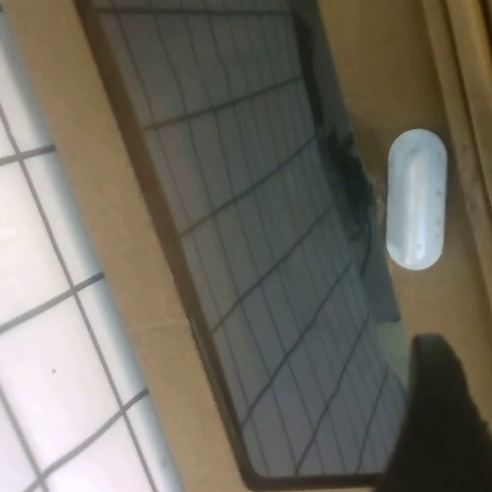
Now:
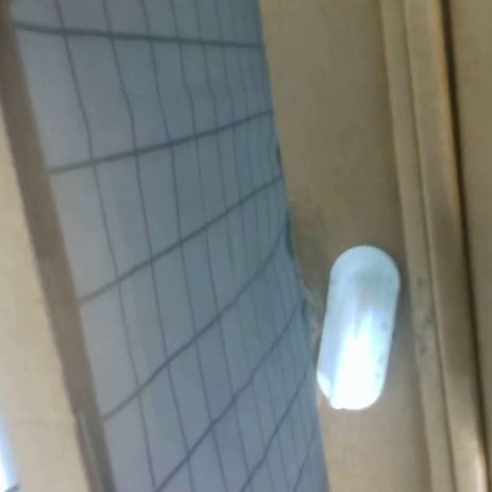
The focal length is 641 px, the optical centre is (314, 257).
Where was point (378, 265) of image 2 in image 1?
[427, 143]
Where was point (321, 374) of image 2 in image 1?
[389, 244]
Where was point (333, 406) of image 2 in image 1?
[403, 270]
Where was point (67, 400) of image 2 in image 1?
[180, 307]
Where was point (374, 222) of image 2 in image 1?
[419, 107]
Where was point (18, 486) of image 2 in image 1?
[145, 389]
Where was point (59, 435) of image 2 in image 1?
[176, 337]
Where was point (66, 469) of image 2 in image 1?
[186, 365]
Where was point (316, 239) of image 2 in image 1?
[373, 131]
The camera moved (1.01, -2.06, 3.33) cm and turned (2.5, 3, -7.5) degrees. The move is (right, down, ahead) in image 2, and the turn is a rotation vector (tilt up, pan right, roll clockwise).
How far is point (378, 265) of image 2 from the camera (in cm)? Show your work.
Match in image 1: (427, 143)
Lens distortion: small
With the camera's turn undone = (427, 143) rotated by (-2.5, -3, 7.5) degrees = (404, 186)
Parallax in y = 186 - 265 = -79 px
Pixels from centre = 186 - 257 = -71 px
Depth = (focal length * move down - pixels from centre * move ahead) / parallax = (641 * (-2.06) - (-71) * 3.33) / (-79) = (-1320.46 - (-236.43)) / (-79) = -1084.03 / (-79) = 13.7 cm
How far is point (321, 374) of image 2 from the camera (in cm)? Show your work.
Match in image 1: (389, 244)
Lens distortion: small
With the camera's turn undone = (389, 244) rotated by (-2.5, -3, 7.5) degrees = (354, 280)
Parallax in y = 280 - 374 = -94 px
Pixels from centre = 280 - 257 = 23 px
Depth = (focal length * move down - pixels from centre * move ahead) / parallax = (641 * (-2.06) - 23 * 3.33) / (-94) = (-1320.46 - 76.59) / (-94) = -1397.05 / (-94) = 14.9 cm
